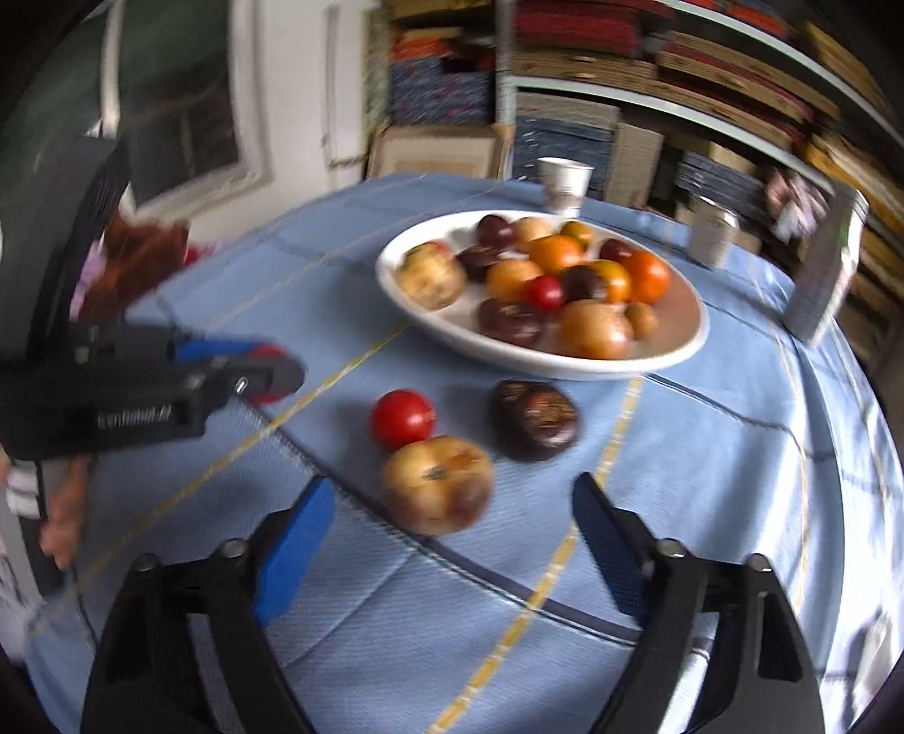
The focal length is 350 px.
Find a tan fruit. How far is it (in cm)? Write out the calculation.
Pixel: (438, 483)
Endpoints: (385, 497), (493, 473)
Apparent size = √((493 - 385)² + (497 - 473)²) = 111 px
Actual size ≈ 4.3 cm
Depth = focal length × actual size / apparent size = 350 × 4.3 / 111 = 13.6 cm
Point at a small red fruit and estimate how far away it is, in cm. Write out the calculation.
Pixel: (403, 416)
Endpoints: (371, 428), (432, 407)
Apparent size = √((432 - 371)² + (428 - 407)²) = 65 px
Actual size ≈ 3.0 cm
Depth = focal length × actual size / apparent size = 350 × 3.0 / 65 = 16.2 cm
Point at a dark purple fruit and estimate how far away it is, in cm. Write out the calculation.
Pixel: (509, 322)
Endpoints: (477, 313), (543, 329)
Apparent size = √((543 - 477)² + (329 - 313)²) = 68 px
Actual size ≈ 4.1 cm
Depth = focal length × actual size / apparent size = 350 × 4.1 / 68 = 21.1 cm
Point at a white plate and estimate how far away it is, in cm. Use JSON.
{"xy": [682, 330], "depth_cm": 20.8}
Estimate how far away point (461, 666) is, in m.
0.096
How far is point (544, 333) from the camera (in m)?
0.207
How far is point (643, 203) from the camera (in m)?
1.044
